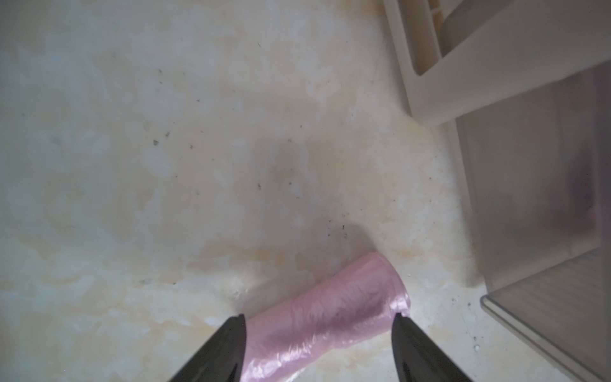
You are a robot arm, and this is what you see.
[request] What left-right shift would put the TCP in line with the pink roll near (333, 307)? Use a full sentence.
[reply] The side offset from the fingertips to the pink roll near (333, 307) works out to 0.4 in right.
[request] What's the camera depth reading for the pink roll near (333, 307)? Use a full sentence.
[reply] In this image, the depth of the pink roll near (333, 307) is roughly 4.3 in.
